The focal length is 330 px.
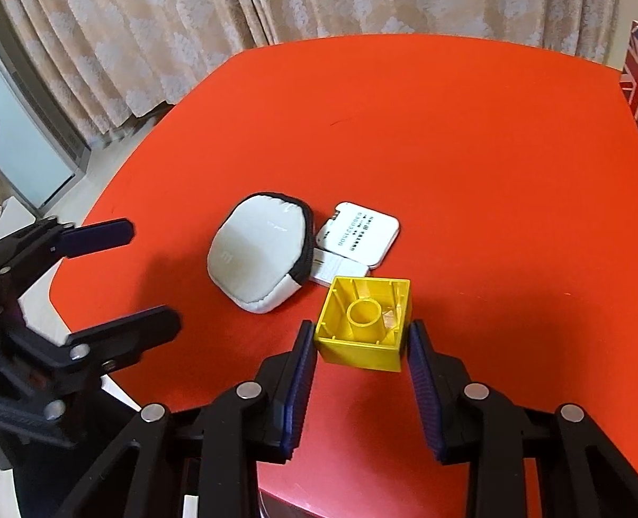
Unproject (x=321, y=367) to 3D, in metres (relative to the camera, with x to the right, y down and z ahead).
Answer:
(0.001, 0.062, 0.179)

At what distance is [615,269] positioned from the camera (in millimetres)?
147

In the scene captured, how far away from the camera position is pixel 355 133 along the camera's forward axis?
27.6 cm

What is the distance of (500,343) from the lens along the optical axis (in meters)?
0.155

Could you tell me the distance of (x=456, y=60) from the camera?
1.014 feet

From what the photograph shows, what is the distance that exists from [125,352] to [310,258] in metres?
0.118

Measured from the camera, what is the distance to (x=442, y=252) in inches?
7.62

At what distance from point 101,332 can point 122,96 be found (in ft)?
5.681

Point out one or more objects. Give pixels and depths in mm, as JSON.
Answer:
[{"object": "yellow block", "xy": [364, 325], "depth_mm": 114}, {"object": "white card", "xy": [363, 235], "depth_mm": 209}, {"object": "red table", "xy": [519, 172], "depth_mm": 207}]

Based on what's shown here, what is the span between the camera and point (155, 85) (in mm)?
1242

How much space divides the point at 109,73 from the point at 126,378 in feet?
5.319

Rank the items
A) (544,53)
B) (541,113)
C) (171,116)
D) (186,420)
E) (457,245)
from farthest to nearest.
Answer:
(171,116) > (544,53) > (541,113) > (457,245) > (186,420)

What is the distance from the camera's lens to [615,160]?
0.601ft

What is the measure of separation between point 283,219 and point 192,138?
9.24 inches

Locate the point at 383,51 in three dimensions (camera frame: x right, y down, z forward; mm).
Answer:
(77, -272, 357)

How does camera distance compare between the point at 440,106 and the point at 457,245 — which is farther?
the point at 440,106

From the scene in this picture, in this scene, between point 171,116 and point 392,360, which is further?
point 171,116

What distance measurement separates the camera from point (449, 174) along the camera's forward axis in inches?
8.80
